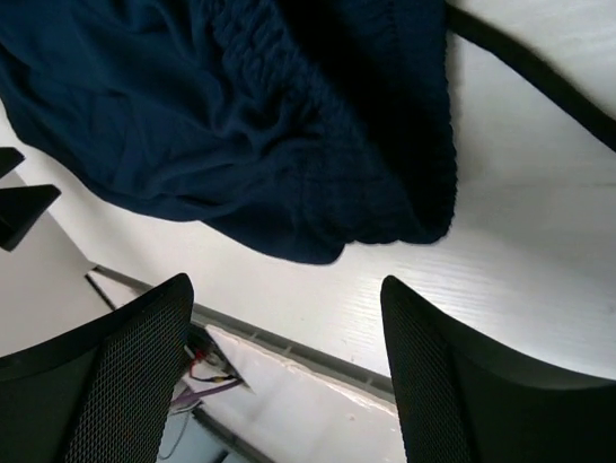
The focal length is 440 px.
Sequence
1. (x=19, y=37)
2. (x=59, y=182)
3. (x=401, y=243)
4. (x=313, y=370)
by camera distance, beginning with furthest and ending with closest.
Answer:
(x=59, y=182) → (x=313, y=370) → (x=19, y=37) → (x=401, y=243)

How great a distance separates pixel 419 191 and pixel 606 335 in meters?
0.09

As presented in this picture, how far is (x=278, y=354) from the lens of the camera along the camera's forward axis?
1.306 feet

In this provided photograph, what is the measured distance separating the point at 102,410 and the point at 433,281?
6.02 inches

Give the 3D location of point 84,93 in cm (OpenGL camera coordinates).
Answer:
(-15.1, 9.3, -29.1)

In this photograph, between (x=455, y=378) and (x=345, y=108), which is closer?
(x=455, y=378)

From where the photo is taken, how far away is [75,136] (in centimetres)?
33.8

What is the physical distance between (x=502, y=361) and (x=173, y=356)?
8.7 centimetres

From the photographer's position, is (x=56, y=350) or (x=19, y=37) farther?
(x=19, y=37)

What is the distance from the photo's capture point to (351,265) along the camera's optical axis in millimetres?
232

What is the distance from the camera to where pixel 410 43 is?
126mm

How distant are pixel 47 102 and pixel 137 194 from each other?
110 millimetres

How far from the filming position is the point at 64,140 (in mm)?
357

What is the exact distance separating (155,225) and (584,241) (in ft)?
1.12

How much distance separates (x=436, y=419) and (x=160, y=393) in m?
0.07

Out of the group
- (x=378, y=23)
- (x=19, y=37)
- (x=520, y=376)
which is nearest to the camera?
(x=520, y=376)

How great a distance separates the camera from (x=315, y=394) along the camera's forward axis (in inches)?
15.56

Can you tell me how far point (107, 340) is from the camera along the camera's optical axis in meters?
0.09

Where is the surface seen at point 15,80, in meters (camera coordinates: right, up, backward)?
(-0.235, 0.121, -0.344)

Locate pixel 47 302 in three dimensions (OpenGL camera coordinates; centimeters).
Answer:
(-44.3, -12.1, -73.6)

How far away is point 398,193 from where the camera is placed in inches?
5.98

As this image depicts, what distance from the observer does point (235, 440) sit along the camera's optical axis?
979 millimetres

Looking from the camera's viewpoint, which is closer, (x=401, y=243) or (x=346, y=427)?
(x=401, y=243)
